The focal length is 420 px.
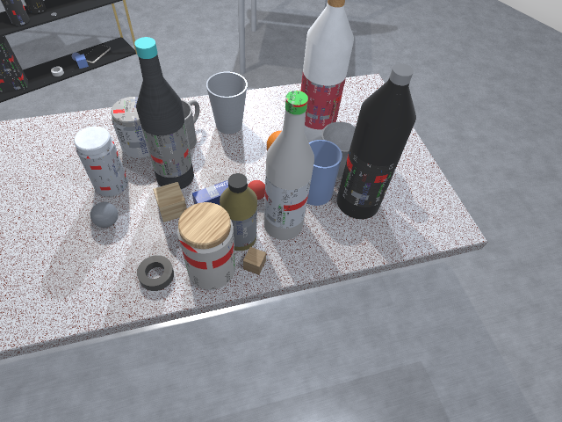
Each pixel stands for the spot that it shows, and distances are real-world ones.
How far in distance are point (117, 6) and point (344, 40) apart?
6.824 ft

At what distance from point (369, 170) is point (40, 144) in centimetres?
69.1

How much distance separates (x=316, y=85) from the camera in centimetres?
81.9

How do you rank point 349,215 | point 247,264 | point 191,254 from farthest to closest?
point 349,215
point 247,264
point 191,254

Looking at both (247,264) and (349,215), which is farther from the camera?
(349,215)

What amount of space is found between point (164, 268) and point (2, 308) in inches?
10.34

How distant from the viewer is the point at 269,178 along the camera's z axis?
0.667m

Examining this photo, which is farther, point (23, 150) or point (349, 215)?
point (23, 150)

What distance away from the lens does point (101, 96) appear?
6.221 ft

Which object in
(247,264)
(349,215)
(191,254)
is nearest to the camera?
(191,254)

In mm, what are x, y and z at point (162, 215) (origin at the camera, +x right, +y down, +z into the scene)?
(-219, 9, 774)

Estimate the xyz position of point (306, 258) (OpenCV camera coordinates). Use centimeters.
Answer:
(4.6, 8.8, 76.2)

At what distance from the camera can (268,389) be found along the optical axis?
1198 millimetres

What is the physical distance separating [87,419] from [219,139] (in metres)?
0.845

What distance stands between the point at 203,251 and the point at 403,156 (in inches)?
20.96

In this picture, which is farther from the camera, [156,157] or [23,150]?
[23,150]

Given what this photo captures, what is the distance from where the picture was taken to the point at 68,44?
211.2 cm

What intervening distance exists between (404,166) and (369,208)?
0.180m

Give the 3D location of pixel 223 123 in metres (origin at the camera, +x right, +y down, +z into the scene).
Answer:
(-0.126, -0.191, 0.910)

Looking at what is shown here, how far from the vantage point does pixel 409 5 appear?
8.321 feet

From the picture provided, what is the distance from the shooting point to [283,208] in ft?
2.307

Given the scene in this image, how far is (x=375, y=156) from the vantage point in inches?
26.73

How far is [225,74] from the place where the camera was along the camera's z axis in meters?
0.891
